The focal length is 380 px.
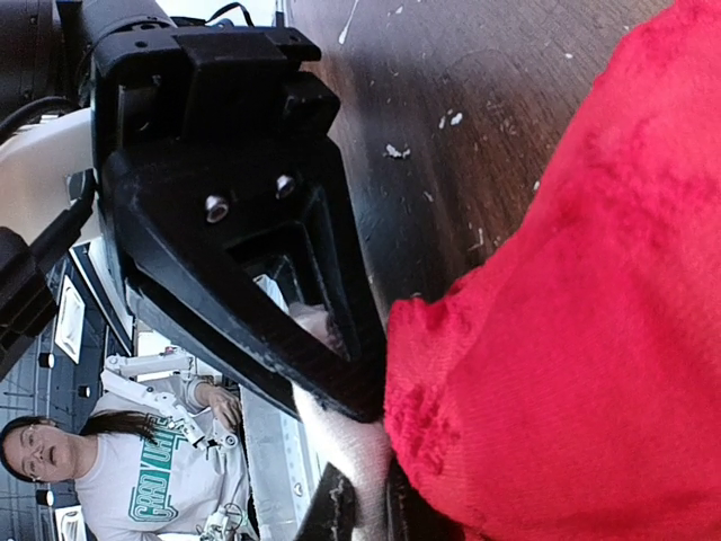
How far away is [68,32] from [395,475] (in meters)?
0.198

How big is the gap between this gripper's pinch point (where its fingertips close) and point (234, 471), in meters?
0.872

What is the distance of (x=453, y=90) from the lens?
0.307ft

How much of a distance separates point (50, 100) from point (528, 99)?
0.521 feet

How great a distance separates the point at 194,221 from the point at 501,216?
69mm

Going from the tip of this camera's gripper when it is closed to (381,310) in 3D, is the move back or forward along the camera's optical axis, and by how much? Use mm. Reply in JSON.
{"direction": "forward", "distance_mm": 42}

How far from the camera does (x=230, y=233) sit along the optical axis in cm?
9.8

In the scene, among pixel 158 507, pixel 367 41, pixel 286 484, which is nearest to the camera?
pixel 367 41

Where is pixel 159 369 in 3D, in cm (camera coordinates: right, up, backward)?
(-55.0, -27.0, -89.7)

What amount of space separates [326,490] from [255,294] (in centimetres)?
4.7

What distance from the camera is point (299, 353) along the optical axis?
0.088 m

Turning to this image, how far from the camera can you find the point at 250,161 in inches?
3.77

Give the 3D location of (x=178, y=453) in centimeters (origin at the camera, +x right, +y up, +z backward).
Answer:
(-45.3, -45.0, -77.7)

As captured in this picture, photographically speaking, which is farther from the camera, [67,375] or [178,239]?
[67,375]

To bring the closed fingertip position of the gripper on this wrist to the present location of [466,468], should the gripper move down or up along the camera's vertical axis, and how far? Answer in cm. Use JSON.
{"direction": "up", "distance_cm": 2.3}

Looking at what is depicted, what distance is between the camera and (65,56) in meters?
0.104

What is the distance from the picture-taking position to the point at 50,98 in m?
0.101

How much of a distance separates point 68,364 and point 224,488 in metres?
3.090

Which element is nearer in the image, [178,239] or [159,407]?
[178,239]

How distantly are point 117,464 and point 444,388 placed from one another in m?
0.972

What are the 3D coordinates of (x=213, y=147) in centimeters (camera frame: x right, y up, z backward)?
(-4.0, 3.1, -9.1)

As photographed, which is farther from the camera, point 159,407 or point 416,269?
point 159,407

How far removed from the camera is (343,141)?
173 millimetres

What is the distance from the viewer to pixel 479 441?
0.175 feet

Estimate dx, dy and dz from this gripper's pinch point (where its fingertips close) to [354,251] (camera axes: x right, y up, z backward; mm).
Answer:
(-5, 59, -18)

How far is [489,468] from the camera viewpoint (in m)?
0.051

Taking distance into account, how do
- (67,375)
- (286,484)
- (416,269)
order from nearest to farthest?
(416,269)
(286,484)
(67,375)
